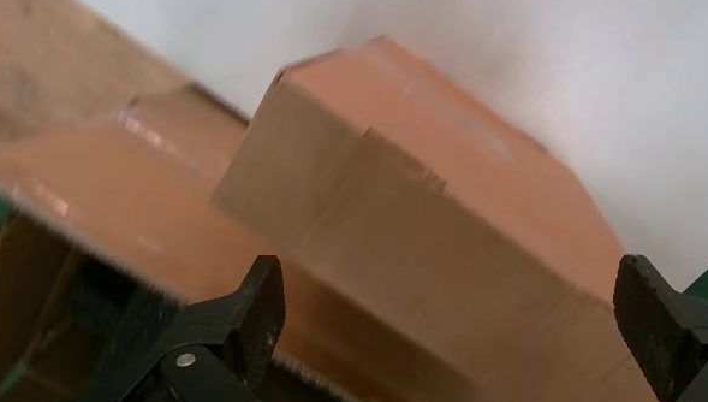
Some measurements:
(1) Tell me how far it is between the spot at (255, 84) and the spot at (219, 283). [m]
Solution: Around 0.205 m.
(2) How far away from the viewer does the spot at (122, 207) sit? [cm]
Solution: Around 25.7 cm.
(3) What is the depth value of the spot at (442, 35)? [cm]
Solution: Around 38.6 cm.
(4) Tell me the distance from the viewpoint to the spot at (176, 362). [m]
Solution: Around 0.108 m.
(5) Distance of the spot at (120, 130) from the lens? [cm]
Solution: Around 30.8 cm.
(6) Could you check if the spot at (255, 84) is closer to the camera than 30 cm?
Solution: Nope.
